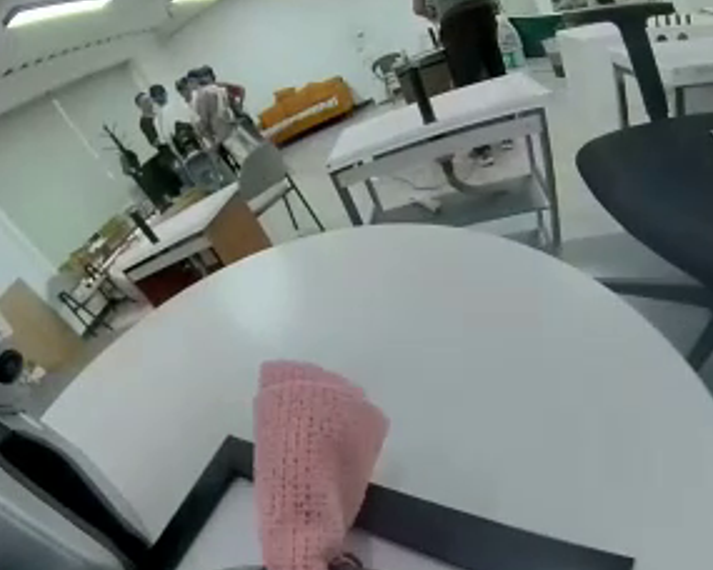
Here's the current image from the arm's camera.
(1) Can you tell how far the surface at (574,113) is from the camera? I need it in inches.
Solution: The camera is 120 in from the surface at (574,113).
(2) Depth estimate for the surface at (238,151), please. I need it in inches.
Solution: Maybe 183 in.
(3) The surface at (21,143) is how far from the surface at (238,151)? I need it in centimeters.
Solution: ~258 cm
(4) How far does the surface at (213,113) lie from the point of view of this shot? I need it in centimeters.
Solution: Somewhere near 439 cm.
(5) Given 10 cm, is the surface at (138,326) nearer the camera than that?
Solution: no
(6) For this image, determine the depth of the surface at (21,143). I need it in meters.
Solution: 3.33 m.
